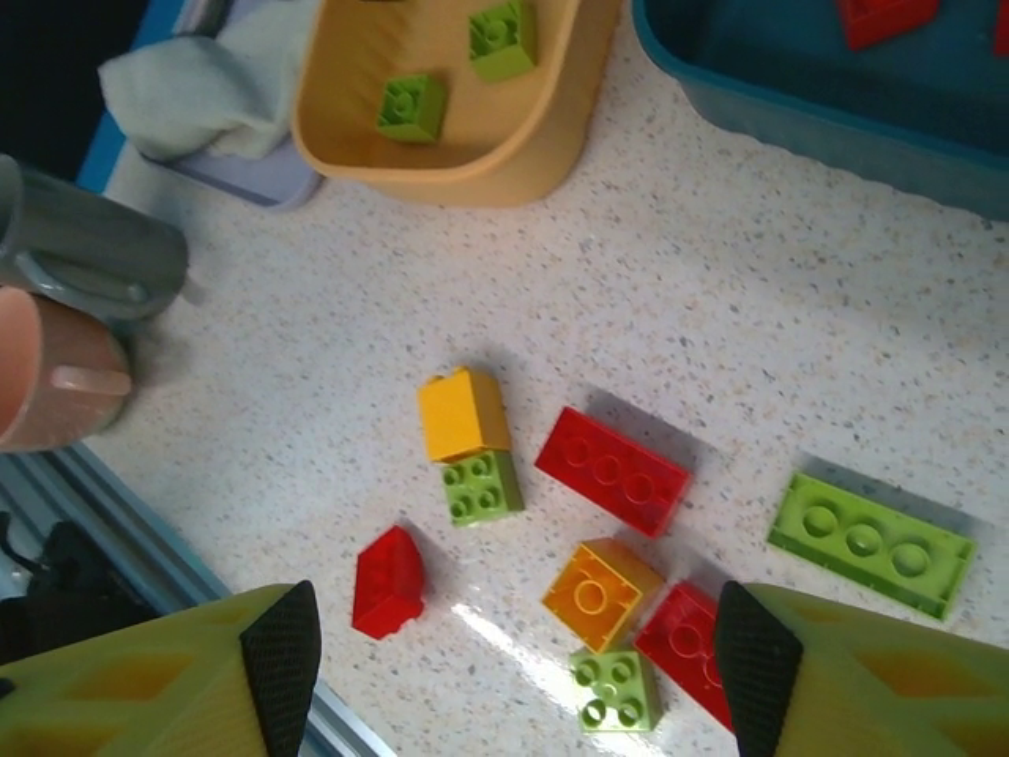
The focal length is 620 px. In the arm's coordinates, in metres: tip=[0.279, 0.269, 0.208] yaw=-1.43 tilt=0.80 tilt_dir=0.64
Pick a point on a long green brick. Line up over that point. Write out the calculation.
Long green brick: pixel (867, 544)
Going straight down, the gripper lands at: (716, 552)
Offset right in the picture ≈ 0.057 m
Offset up in the picture ≈ 0.004 m
Picture right, in the arm's axes = (cos(yaw), sin(yaw)) = (cos(-1.43), sin(-1.43)) = (0.140, -0.990)
Picture up, in the arm's axes = (-sin(yaw), cos(yaw)) = (0.990, 0.140)
Move = offset right · picture right + offset up · picture up = 0.057 · (0.140, -0.990) + 0.004 · (0.990, 0.140) = (0.012, -0.056) m
Target = tip + move = (0.279, 0.269) + (0.012, -0.056) = (0.291, 0.213) m
Length of the move = √(0.012² + (-0.056)²) = 0.057 m
Lined up already (within 0.02 m)? 0.057 ≥ 0.02, so no
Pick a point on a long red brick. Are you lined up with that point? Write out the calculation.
Long red brick: pixel (612, 470)
Going straight down, the gripper lands at: (716, 552)
Offset right in the picture ≈ -0.038 m
Offset up in the picture ≈ 0.035 m
Picture right, in the arm's axes = (cos(yaw), sin(yaw)) = (cos(-1.43), sin(-1.43)) = (0.140, -0.990)
Picture up, in the arm's axes = (-sin(yaw), cos(yaw)) = (0.990, 0.140)
Move = offset right · picture right + offset up · picture up = -0.038 · (0.140, -0.990) + 0.035 · (0.990, 0.140) = (0.029, 0.043) m
Target = tip + move = (0.279, 0.269) + (0.029, 0.043) = (0.308, 0.312) m
Length of the move = √(0.029² + 0.043²) = 0.052 m
Lined up (within 0.02 m)? 0.052 ≥ 0.02, so no
